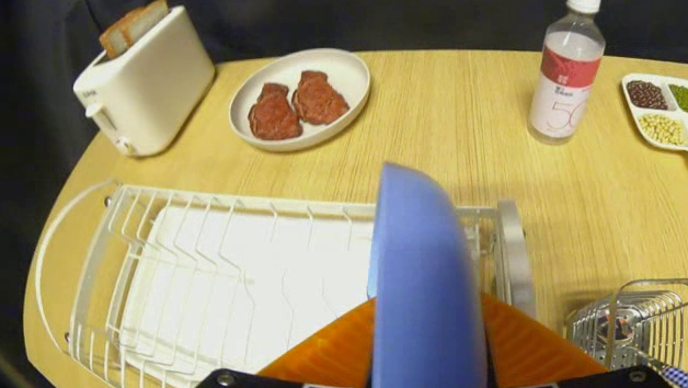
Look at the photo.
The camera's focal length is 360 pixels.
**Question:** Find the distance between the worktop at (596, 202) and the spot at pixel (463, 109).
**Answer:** Approximately 19.5 centimetres.

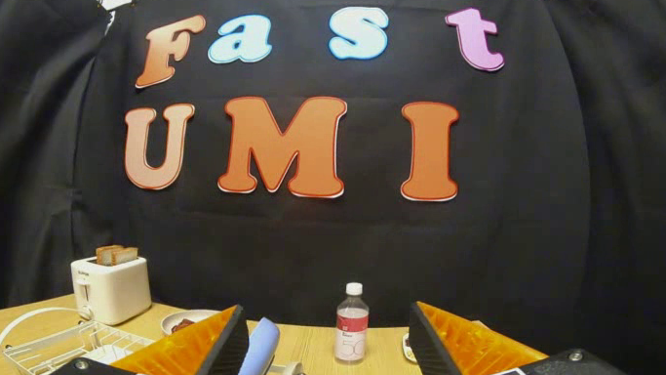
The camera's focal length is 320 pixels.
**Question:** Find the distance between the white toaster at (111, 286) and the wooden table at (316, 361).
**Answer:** Approximately 44.7 centimetres.

